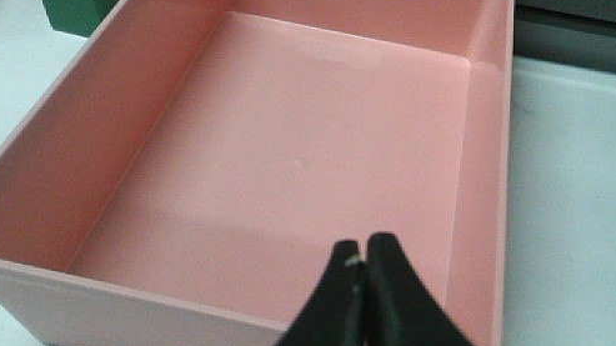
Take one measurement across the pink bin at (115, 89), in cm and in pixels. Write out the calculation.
Real span ≈ 24.8 cm
Opposite edges: (11, 134), (508, 153)
Apparent span = sqrt((508 - 11)^2 + (153 - 134)^2) = 497 px
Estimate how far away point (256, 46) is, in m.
0.507
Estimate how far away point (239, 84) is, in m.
0.474
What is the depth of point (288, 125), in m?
0.450
